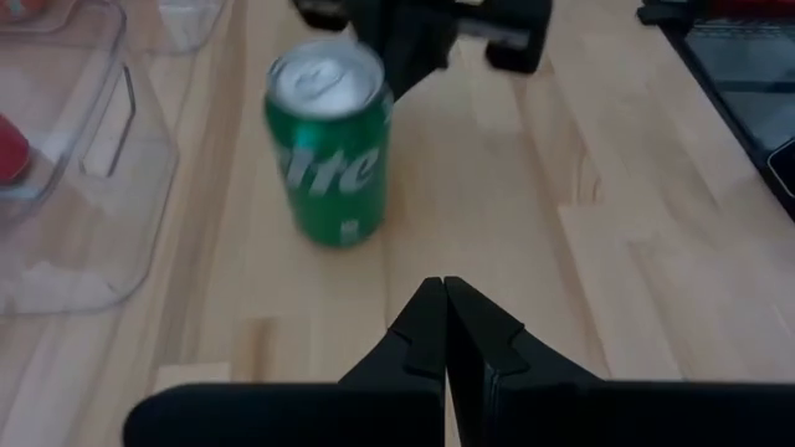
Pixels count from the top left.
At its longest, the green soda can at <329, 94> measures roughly 12 centimeters.
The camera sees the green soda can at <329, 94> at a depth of 20 centimeters.
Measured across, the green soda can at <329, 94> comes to 6 centimeters.
